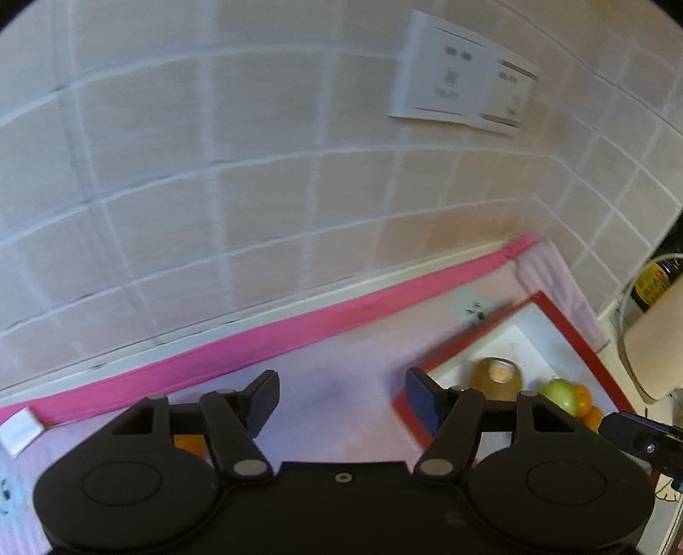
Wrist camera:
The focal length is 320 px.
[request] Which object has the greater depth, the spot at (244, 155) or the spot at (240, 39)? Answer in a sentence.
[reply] Of the spot at (244, 155) and the spot at (240, 39), the camera is farther from the spot at (244, 155).
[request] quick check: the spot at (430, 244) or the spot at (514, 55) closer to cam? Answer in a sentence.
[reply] Between the spot at (514, 55) and the spot at (430, 244), the nearer to the camera turns out to be the spot at (514, 55).
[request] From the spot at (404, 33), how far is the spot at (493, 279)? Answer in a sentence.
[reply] The spot at (493, 279) lies at a distance from the spot at (404, 33) of about 33.1 cm.
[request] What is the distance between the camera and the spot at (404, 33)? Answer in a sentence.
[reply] The distance from the camera to the spot at (404, 33) is 15.4 cm.
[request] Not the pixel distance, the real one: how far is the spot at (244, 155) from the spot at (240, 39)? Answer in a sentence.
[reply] The vector from the spot at (244, 155) to the spot at (240, 39) has a length of 7.6 cm.
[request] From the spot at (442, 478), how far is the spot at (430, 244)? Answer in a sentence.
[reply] The spot at (430, 244) lies at a distance from the spot at (442, 478) of about 33.8 cm.
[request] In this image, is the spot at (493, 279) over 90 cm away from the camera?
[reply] No.
